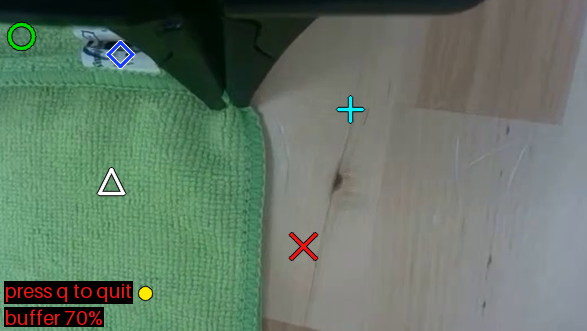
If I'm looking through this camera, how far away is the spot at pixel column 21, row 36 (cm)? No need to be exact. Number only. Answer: 11
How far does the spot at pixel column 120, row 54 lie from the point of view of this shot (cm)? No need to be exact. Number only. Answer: 10
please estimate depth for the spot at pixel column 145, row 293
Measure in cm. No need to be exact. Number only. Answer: 11
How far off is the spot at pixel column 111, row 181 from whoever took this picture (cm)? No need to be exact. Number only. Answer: 11
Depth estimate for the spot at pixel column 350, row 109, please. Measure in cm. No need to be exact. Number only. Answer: 10
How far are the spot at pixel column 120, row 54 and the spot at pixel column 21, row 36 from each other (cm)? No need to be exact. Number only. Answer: 4
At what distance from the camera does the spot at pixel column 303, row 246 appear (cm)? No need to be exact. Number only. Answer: 11
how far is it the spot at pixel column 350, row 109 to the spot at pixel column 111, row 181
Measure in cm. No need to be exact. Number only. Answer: 8
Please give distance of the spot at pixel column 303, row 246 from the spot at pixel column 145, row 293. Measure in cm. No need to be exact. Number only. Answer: 5
